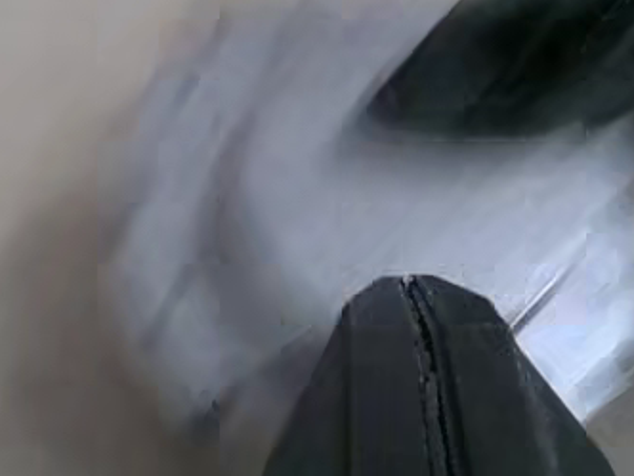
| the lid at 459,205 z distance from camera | 11.2 centimetres |
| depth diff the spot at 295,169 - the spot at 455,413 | 4.9 centimetres |
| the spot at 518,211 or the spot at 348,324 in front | the spot at 348,324 |
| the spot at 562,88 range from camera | 11.5 centimetres |
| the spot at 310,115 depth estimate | 12.0 centimetres |
